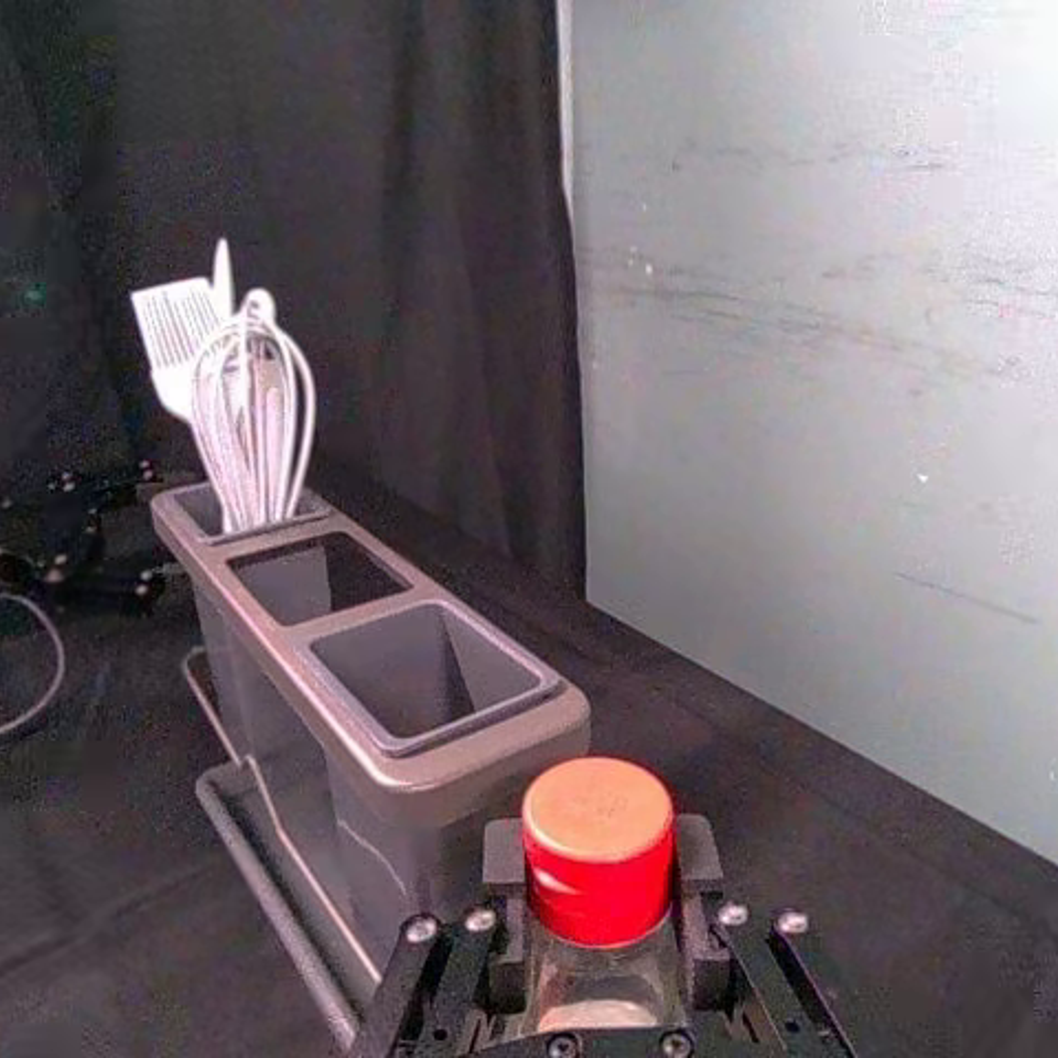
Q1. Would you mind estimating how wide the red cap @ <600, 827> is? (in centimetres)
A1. 2.4 centimetres

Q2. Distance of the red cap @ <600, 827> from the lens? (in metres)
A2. 0.142 metres

